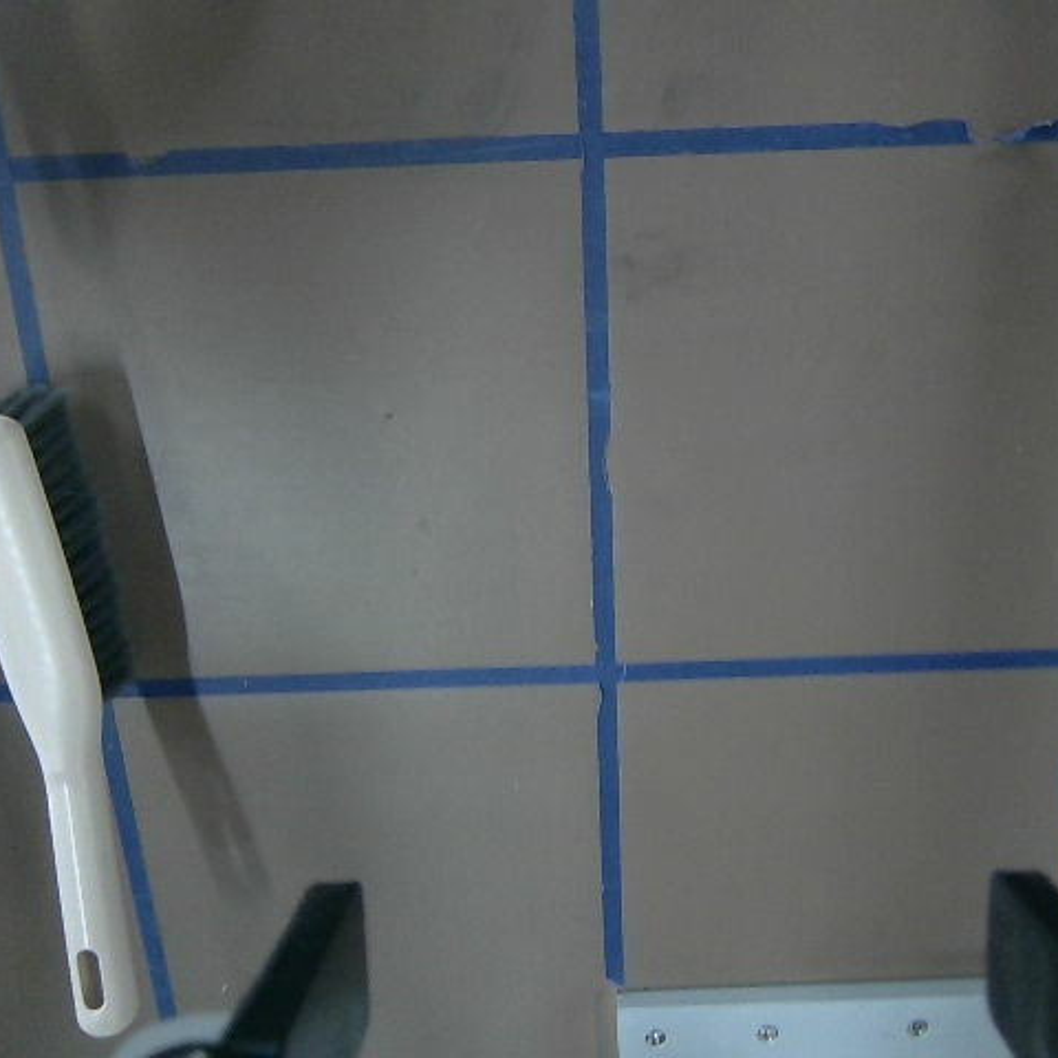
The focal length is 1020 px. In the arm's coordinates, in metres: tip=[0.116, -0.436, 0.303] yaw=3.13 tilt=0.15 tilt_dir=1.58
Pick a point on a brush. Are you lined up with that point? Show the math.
Brush: at (20, 497)
Spot straight below the gripper: (623, 490)
Gap right in the image: about -0.242 m
Gap up in the image: about 0.013 m
Image right, in the arm's axes = (cos(yaw), sin(yaw)) = (cos(3.13), sin(3.13)) = (-1.000, 0.012)
Image up, in the arm's axes = (-sin(yaw), cos(yaw)) = (-0.012, -1.000)
Move = gap right * image right + gap up * image up = -0.242 * (-1.000, 0.012) + 0.013 * (-0.012, -1.000) = (0.242, -0.016) m
New position = tip + move = (0.116, -0.436) + (0.242, -0.016) = (0.358, -0.452) m
Length of the move = sqrt(0.242^2 + (-0.016)^2) = 0.243 m
Lined up (within 0.02 m)? 0.243 >= 0.02, so no
